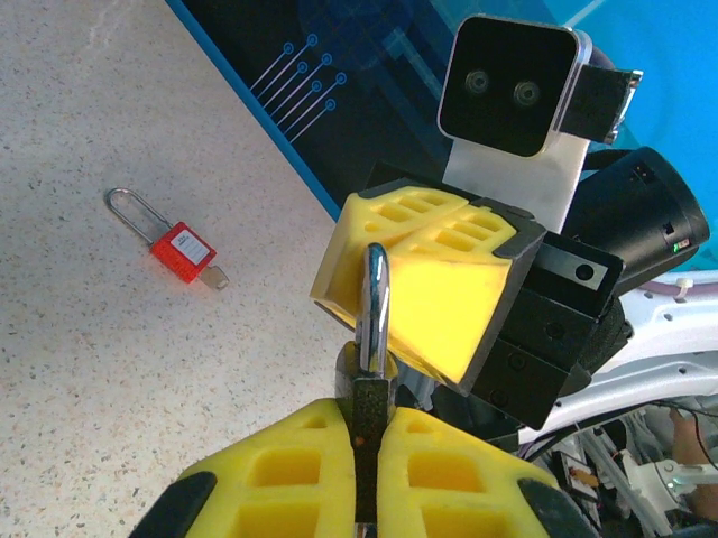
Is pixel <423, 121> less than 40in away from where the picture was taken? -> yes
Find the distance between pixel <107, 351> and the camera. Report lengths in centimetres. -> 30.8
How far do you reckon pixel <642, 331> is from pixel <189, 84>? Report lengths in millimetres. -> 586
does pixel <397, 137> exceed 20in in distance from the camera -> yes
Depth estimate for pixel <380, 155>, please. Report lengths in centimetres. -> 70.3
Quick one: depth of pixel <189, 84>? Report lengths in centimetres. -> 58.2
